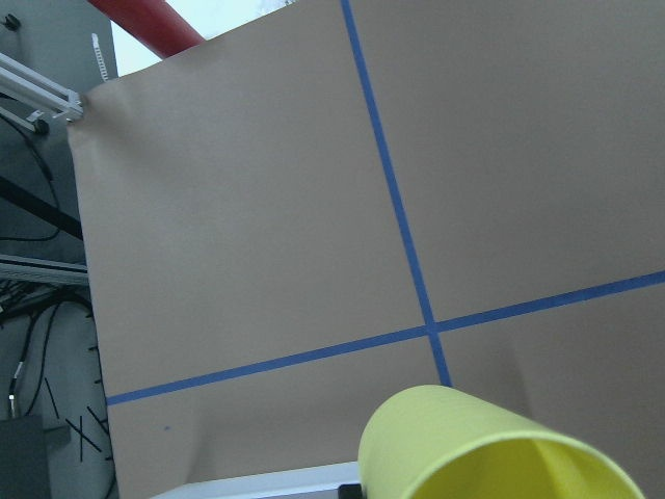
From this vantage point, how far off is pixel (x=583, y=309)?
The depth is 0.429 m.
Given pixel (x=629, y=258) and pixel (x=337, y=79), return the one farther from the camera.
The farther one is pixel (x=337, y=79).
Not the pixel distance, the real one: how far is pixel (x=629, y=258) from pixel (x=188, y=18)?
Estimated: 0.647 m.
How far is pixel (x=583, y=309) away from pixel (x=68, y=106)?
It's about 0.632 m.
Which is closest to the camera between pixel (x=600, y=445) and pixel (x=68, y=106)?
I'd say pixel (x=600, y=445).
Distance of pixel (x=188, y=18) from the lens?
Looks like 0.702 m.
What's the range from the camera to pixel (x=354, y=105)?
Depth: 0.522 m.
